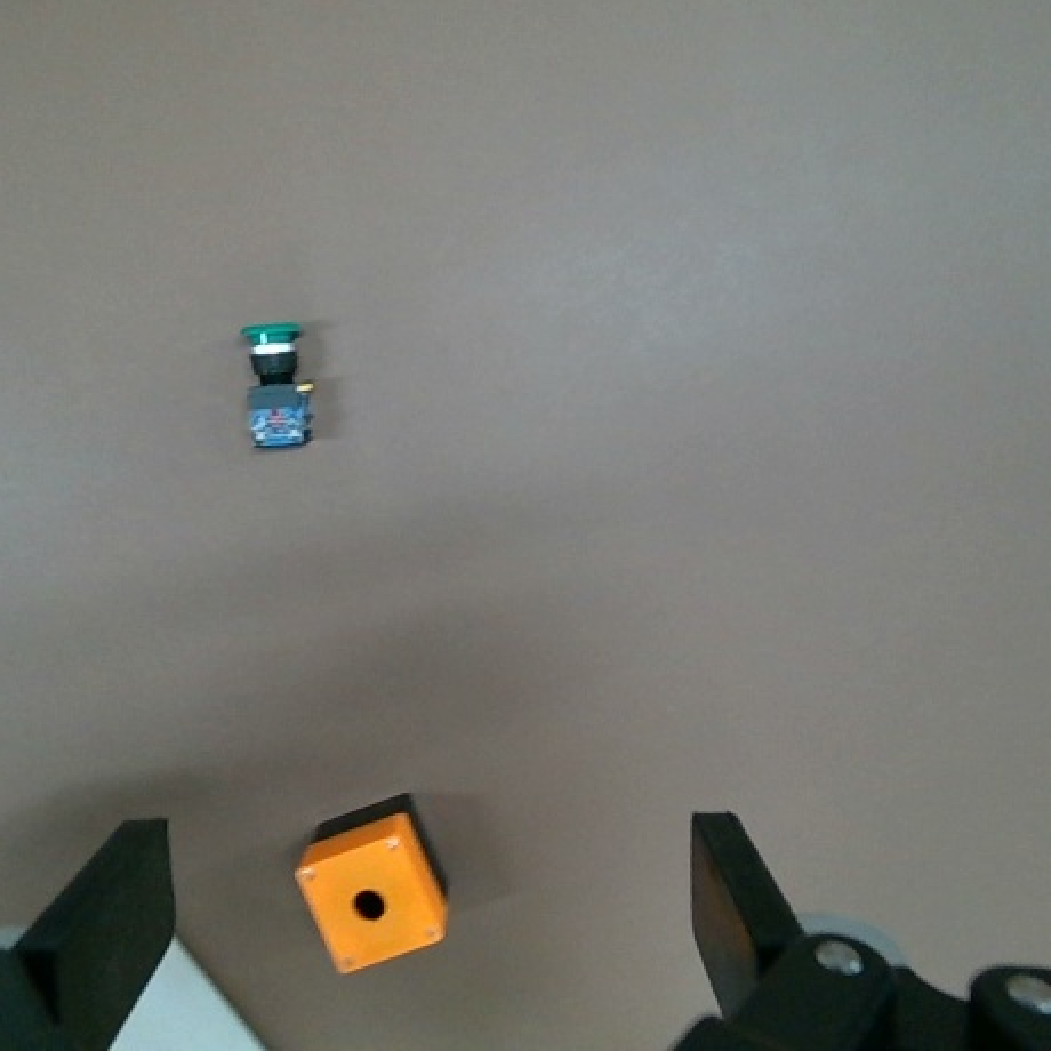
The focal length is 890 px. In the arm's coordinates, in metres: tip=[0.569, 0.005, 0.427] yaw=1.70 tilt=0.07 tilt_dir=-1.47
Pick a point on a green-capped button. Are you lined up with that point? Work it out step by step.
Green-capped button: pixel (273, 391)
Spot straight below the gripper: (514, 521)
Offset right in the picture ≈ -0.151 m
Offset up in the picture ≈ 0.088 m
Picture right, in the arm's axes = (cos(yaw), sin(yaw)) = (cos(1.70), sin(1.70)) = (-0.129, 0.992)
Picture up, in the arm's axes = (-sin(yaw), cos(yaw)) = (-0.992, -0.129)
Move = offset right × picture right + offset up × picture up = -0.151 × (-0.129, 0.992) + 0.088 × (-0.992, -0.129) = (-0.068, -0.161) m
Goal = tip + move = (0.569, 0.005) + (-0.068, -0.161) = (0.501, -0.156) m
Length of the move = √((-0.068)² + (-0.161)²) = 0.175 m
Lined up (within 0.02 m)? 0.175 ≥ 0.02, so no
